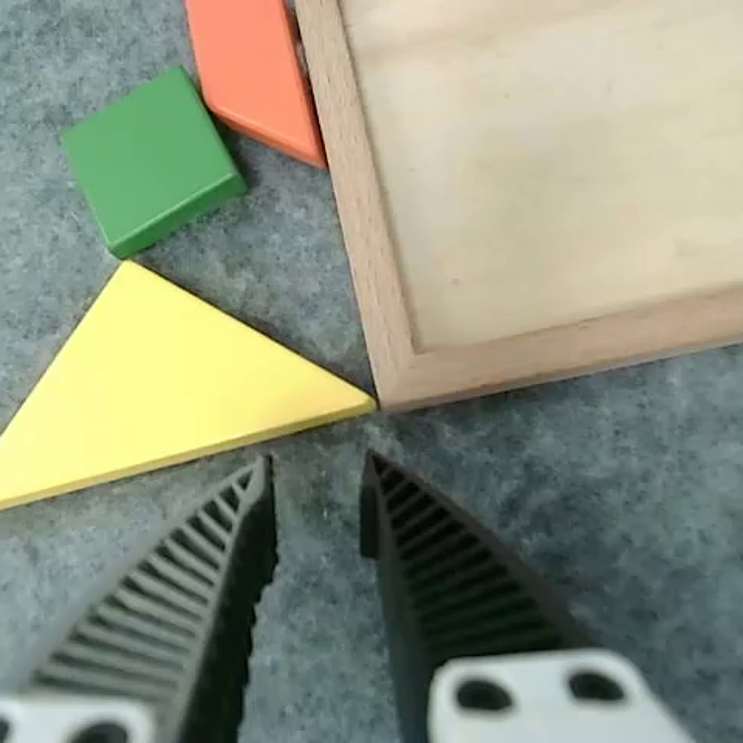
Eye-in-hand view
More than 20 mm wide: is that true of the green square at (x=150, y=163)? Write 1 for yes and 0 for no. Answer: 1
